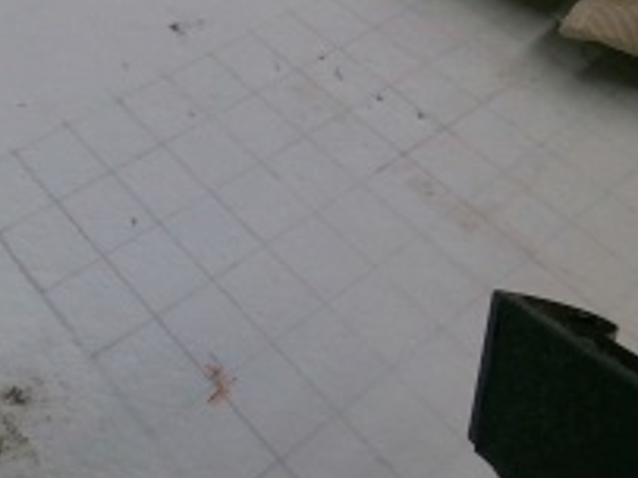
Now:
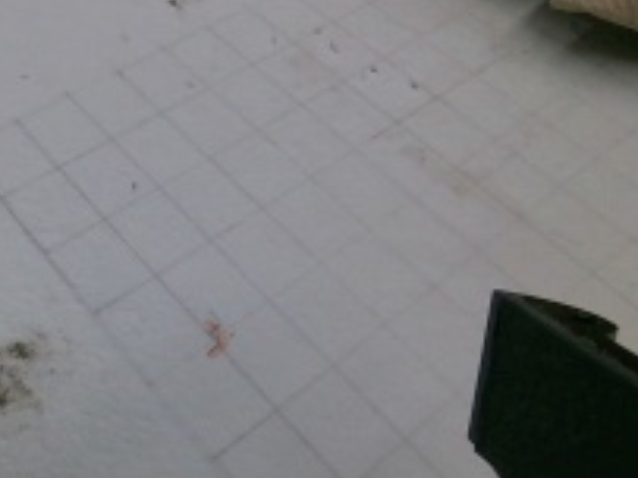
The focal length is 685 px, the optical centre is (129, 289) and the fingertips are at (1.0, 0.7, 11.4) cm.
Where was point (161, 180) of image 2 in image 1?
[162, 216]
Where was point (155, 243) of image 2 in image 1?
[155, 282]
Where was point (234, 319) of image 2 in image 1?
[235, 363]
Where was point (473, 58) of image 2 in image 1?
[480, 86]
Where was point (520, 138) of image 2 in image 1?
[529, 171]
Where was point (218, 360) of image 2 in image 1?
[219, 407]
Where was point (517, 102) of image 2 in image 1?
[525, 132]
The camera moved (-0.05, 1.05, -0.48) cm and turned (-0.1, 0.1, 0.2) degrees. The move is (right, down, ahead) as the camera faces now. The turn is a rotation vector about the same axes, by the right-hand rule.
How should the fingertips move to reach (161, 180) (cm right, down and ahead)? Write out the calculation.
Match in image 1: (162, 216)
Lens distortion: small
With the camera's turn undone = (162, 216) rotated by (0.1, -0.1, -0.2) degrees = (161, 215)
Shift in y = 215 - 180 = 35 px
Pixels from centre = 215 - 289 = -74 px
Depth = (focal length * move down - pixels from centre * move ahead) / shift = (685 * 1.05 - (-74) * (-0.48)) / 35 = (719.25 - 35.52) / 35 = 683.73 / 35 = 19.5 cm
Right of the camera = (x - centre x) * depth / focal length = (161 - 129) * 19.5 / 685 = 0.9 cm
Down from the camera = (y - centre y) * depth / focal length = (180 - 289) * 19.5 / 685 = -3.1 cm
Offset = (right, down, depth) - fingertips = (0.9, -3.1, 19.5) - (1.0, 0.7, 11.4) = (-0.1, -3.8, 8.1) cm
Would the fingertips close on that exact spot? no
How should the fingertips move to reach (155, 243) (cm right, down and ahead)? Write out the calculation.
Match in image 1: (155, 282)
Lens distortion: small
With the camera's turn undone = (155, 282) rotated by (0.1, -0.1, -0.2) degrees = (154, 281)
Shift in y = 281 - 243 = 38 px
Pixels from centre = 281 - 289 = -8 px
Depth = (focal length * move down - pixels from centre * move ahead) / shift = (685 * 1.05 - (-8) * (-0.48)) / 38 = (719.25 - 3.84) / 38 = 715.41 / 38 = 18.8 cm
Right of the camera = (x - centre x) * depth / focal length = (155 - 129) * 18.8 / 685 = 0.7 cm
Down from the camera = (y - centre y) * depth / focal length = (243 - 289) * 18.8 / 685 = -1.3 cm
Offset = (right, down, depth) - fingertips = (0.7, -1.3, 18.8) - (1.0, 0.7, 11.4) = (-0.3, -2.0, 7.4) cm
Would the fingertips close on that exact spot? no
